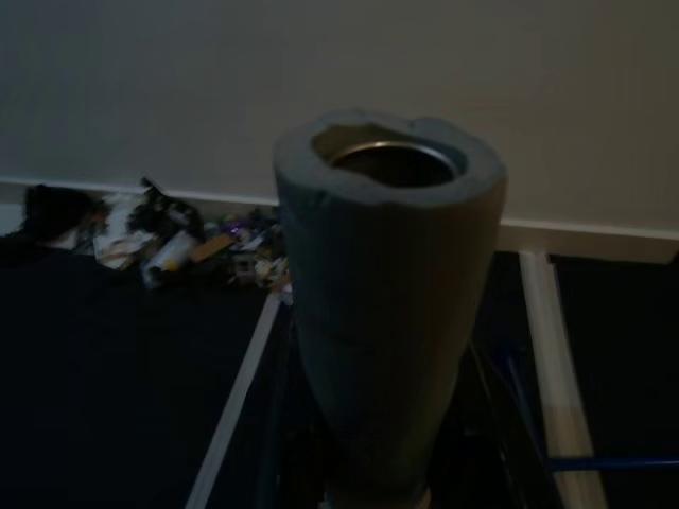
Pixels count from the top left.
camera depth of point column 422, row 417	6.3 cm
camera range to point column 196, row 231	94.4 cm
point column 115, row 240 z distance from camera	94.3 cm
